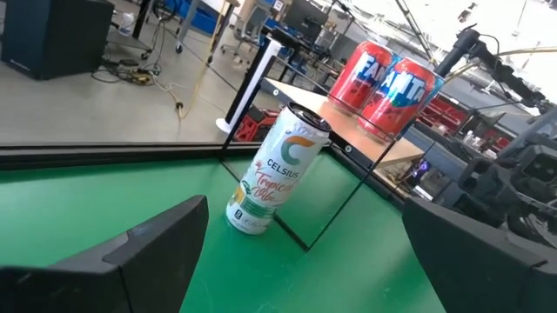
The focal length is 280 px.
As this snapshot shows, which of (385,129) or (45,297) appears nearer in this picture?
(45,297)

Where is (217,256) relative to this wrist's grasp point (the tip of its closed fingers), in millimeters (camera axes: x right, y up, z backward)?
(-75, -80, -176)

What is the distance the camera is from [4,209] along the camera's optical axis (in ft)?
0.729

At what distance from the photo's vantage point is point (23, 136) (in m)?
1.415

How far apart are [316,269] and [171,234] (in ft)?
0.992

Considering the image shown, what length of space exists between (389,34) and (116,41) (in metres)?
3.579

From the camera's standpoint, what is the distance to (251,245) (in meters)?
0.325

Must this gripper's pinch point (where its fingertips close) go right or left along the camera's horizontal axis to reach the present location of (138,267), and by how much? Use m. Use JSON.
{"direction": "left", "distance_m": 0.042}

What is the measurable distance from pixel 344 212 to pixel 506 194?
250 mm

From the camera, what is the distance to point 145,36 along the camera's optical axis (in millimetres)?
3638

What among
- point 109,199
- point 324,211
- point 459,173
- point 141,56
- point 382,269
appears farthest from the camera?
point 141,56

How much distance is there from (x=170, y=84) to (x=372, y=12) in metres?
3.022

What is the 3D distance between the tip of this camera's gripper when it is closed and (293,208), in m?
0.334

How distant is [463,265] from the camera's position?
7.7cm

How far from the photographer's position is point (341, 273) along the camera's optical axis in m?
0.364

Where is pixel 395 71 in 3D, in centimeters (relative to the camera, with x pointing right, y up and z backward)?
(16.9, 12.9, -41.3)

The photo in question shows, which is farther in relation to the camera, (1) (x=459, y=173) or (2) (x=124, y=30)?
(2) (x=124, y=30)

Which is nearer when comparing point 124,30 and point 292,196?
point 292,196

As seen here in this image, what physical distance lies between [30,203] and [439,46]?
4810mm

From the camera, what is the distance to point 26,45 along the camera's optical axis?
1798 millimetres

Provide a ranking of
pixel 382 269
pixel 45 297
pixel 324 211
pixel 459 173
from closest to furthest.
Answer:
pixel 45 297 → pixel 382 269 → pixel 324 211 → pixel 459 173

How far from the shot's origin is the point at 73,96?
6.350ft

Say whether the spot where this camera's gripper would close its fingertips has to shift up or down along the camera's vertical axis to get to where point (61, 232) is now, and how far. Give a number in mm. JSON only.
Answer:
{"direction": "down", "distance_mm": 41}

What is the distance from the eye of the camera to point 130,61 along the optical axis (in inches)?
113.19

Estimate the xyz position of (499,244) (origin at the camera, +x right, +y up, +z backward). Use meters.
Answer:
(0.054, -0.021, -0.068)

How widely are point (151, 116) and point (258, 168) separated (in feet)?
7.218

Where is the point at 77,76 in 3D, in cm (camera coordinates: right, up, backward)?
(-159.5, 65.4, -218.9)
